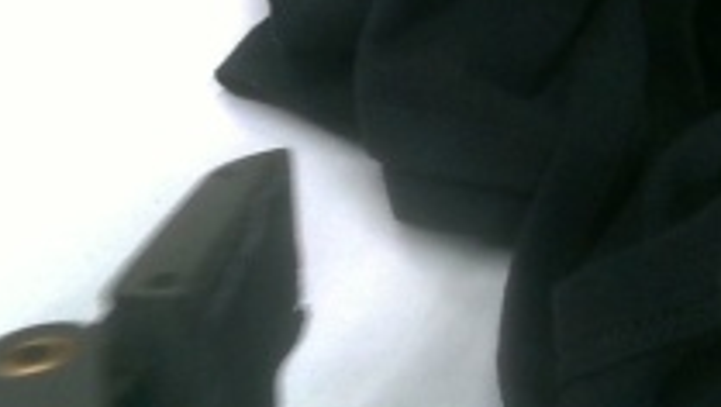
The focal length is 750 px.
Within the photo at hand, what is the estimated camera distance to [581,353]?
10.3 cm

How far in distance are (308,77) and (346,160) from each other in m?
0.025

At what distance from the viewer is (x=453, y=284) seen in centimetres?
15.8

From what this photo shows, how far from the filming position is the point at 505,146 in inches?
6.02

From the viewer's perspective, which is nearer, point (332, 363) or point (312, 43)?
point (332, 363)

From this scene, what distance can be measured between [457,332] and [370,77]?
5.9 centimetres

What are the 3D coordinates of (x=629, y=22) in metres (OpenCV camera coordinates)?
(0.050, -0.034, 0.133)

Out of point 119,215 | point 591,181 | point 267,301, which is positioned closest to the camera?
point 267,301

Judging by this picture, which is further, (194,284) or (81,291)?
(81,291)

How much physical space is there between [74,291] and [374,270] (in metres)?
0.062

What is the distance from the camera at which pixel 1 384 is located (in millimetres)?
68

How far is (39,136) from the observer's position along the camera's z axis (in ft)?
0.613

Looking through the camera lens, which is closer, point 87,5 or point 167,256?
point 167,256

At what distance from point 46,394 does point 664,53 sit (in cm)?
11.4

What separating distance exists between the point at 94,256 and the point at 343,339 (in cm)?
5.7

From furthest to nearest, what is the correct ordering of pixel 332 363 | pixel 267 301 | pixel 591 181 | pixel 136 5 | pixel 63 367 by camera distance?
pixel 136 5
pixel 332 363
pixel 591 181
pixel 267 301
pixel 63 367

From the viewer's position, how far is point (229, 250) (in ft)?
0.273

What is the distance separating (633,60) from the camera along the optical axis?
12.8 cm

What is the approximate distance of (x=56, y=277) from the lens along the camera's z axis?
0.164m

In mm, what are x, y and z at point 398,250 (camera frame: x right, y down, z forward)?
(9, 10, 164)

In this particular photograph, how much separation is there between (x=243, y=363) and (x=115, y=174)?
0.109 m

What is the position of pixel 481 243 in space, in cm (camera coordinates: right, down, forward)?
(2.7, 0.9, 16.3)

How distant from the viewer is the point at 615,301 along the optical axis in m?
0.104
